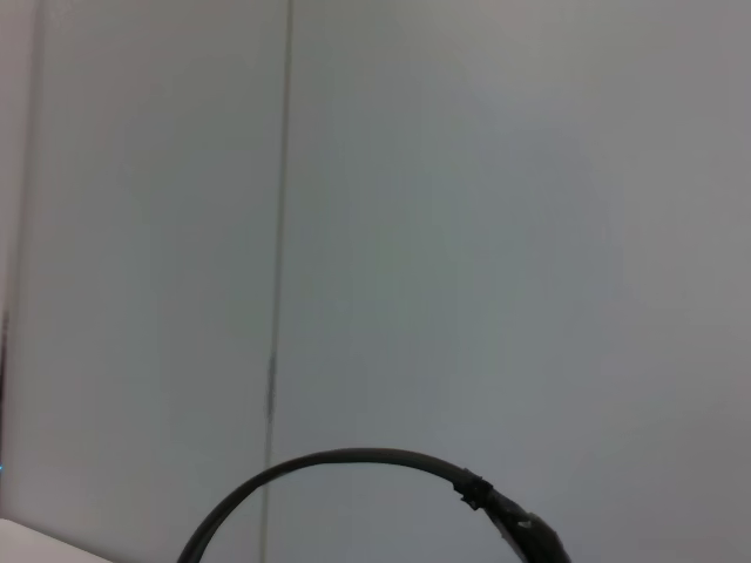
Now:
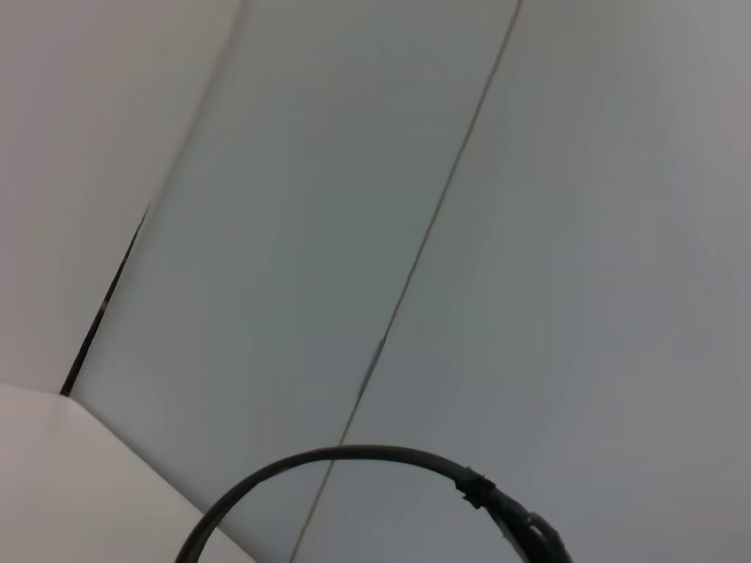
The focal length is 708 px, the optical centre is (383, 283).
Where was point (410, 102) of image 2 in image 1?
[227, 120]
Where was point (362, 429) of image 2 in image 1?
[286, 446]
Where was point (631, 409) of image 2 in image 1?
[508, 346]
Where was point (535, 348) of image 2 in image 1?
[411, 318]
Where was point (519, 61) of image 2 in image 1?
[314, 52]
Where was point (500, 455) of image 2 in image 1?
[411, 427]
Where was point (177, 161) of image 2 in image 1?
[23, 244]
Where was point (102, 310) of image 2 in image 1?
out of view
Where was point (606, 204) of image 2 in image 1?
[431, 165]
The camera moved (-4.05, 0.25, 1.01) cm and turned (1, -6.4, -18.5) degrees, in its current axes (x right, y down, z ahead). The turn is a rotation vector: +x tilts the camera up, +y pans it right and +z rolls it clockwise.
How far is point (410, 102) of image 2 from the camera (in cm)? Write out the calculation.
Match in image 1: (227, 120)
Lens distortion: small
Without the rotation = (227, 120) rotated by (-1, 6.4, 18.5) degrees = (364, 107)
Disparity in x = 364 − 410 = -46 px
Pixels from centre = 364 − 383 = -19 px
Depth = (focal length × move right − pixels from centre × move ahead) ÷ disparity = (708 × (-4.05) − (-19) × 1.01) ÷ (-46) = (-2867.4 − (-19.19)) ÷ (-46) = -2848.21 ÷ (-46) = 61.9 cm
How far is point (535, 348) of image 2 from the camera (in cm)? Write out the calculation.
Match in image 1: (411, 318)
Lens distortion: small
Without the rotation = (411, 318) rotated by (-1, 6.4, 18.5) degrees = (475, 351)
Disparity in x = 475 − 535 = -60 px
Pixels from centre = 475 − 383 = 92 px
Depth = (focal length × move right − pixels from centre × move ahead) ÷ disparity = (708 × (-4.05) − 92 × 1.01) ÷ (-60) = (-2867.4 − 92.92) ÷ (-60) = -2960.32 ÷ (-60) = 49.3 cm
